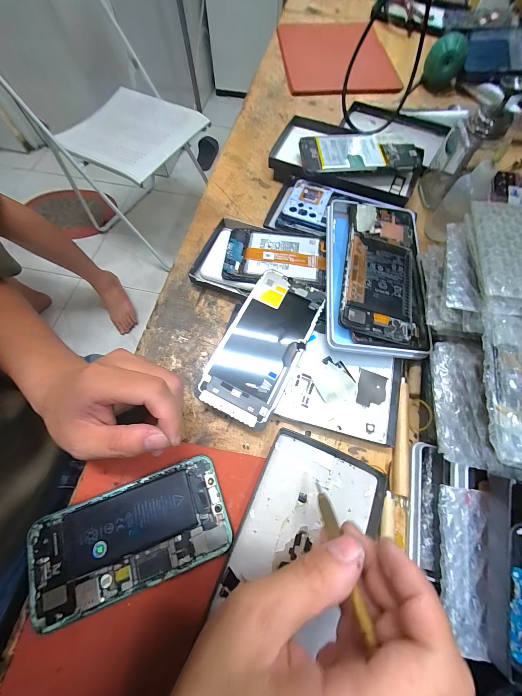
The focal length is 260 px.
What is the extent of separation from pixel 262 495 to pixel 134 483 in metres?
0.11

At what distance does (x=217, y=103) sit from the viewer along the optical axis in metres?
1.50

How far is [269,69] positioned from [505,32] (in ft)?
1.29

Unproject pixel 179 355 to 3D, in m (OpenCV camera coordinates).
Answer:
(-0.086, 0.007, 0.279)

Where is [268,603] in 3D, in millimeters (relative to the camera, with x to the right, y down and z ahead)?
(3, 116, 121)

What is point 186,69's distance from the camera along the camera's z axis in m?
1.37

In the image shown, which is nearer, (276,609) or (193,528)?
(276,609)

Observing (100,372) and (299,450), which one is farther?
(299,450)

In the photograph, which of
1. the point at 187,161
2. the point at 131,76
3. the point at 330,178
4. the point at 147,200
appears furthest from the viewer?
the point at 147,200

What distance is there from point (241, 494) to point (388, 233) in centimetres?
30.1

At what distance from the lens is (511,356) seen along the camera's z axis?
0.16 m

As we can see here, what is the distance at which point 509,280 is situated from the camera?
0.551ft

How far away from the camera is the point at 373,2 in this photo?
45.8cm

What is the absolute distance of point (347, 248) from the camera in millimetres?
283

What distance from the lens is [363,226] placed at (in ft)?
0.94

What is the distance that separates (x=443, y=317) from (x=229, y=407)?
0.636 ft

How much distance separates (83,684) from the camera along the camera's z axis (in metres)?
0.19

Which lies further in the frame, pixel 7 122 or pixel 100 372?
pixel 7 122

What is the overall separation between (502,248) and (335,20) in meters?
0.55

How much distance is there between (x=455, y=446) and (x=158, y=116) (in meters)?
1.08

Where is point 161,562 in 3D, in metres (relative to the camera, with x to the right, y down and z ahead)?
(-0.077, 0.165, 0.203)

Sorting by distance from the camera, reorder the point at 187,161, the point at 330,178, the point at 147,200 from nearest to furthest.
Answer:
1. the point at 330,178
2. the point at 187,161
3. the point at 147,200

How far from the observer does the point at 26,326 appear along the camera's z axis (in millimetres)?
280
